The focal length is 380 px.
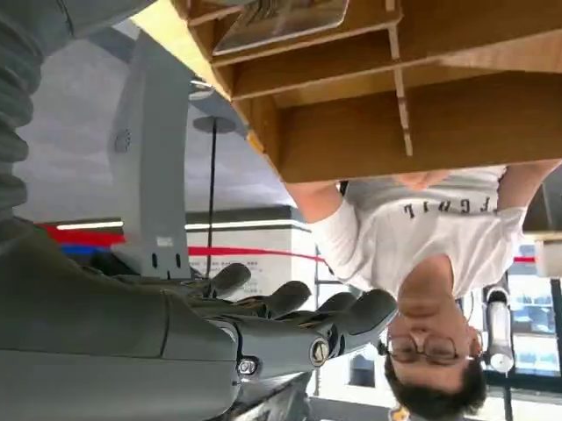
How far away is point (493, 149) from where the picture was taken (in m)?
0.240

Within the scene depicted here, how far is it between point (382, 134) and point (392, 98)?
0.027 metres

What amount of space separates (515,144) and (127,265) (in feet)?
4.092

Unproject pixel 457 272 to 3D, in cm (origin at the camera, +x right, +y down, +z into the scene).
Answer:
(40.6, 14.3, 87.2)

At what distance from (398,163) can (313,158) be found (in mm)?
61

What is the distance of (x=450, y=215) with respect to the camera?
2.739 ft

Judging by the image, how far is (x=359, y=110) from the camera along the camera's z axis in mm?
277

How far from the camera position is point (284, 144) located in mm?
294

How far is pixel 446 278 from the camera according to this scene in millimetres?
839

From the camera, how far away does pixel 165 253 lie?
1.292 m

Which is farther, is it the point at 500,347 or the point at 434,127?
the point at 500,347

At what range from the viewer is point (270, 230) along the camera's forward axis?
5.881 m

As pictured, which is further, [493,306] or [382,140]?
[493,306]

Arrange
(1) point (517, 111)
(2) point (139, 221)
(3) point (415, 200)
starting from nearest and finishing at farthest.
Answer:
(1) point (517, 111) < (3) point (415, 200) < (2) point (139, 221)

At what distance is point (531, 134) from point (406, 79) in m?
0.088

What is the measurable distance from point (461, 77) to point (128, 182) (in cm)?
124.4

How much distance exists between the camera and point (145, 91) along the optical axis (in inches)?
51.86

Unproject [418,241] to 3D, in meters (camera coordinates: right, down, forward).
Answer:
(0.305, 0.069, 0.843)

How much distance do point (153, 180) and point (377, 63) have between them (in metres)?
1.240

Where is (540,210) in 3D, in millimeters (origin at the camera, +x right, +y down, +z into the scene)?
(1554, -2, 2261)

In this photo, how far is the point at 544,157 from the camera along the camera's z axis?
0.228m

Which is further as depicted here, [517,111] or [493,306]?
[493,306]

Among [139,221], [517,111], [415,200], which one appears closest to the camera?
[517,111]
